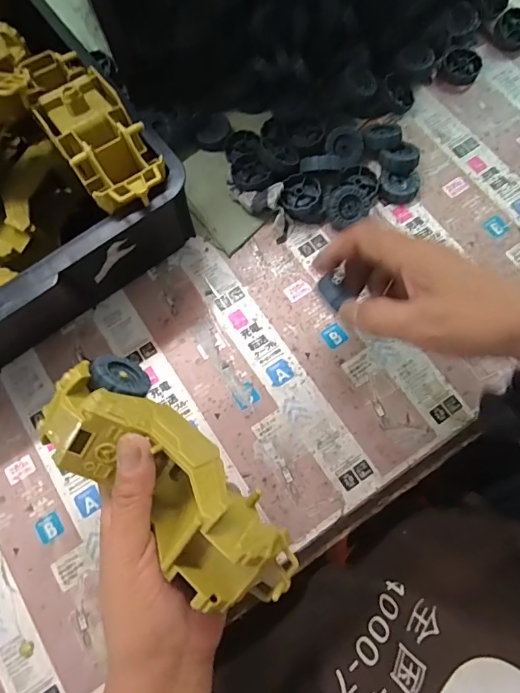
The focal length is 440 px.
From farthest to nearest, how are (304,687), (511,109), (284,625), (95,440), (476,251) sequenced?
(511,109) → (476,251) → (284,625) → (304,687) → (95,440)

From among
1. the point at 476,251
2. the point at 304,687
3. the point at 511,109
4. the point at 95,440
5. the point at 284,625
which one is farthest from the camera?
the point at 511,109

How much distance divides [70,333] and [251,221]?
201 millimetres

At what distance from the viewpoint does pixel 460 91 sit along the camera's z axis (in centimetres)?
46.3

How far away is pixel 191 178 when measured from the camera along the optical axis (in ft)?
1.473

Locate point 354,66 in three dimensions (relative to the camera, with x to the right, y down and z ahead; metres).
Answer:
(0.095, -0.282, 0.443)

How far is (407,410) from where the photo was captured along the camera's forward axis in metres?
0.372

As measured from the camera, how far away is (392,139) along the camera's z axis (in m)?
0.417

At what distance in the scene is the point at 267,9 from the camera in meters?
0.423

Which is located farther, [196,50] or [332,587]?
[196,50]

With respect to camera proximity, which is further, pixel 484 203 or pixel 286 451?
pixel 484 203

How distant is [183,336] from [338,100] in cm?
28.9

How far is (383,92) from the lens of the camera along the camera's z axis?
43.8cm

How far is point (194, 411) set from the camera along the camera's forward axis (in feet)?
1.245

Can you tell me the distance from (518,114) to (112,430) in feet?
1.614

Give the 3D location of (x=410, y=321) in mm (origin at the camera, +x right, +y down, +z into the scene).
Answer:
(90, -15, 262)

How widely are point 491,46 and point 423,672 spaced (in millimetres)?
573

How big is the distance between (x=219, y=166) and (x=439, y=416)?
0.320 metres

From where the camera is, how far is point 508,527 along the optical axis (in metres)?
0.369

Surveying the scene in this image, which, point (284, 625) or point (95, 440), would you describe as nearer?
point (95, 440)

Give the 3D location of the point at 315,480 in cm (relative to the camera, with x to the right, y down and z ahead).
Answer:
(4.6, 11.0, 35.9)

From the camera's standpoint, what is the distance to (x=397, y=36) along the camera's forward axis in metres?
0.443

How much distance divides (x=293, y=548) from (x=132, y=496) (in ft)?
0.533
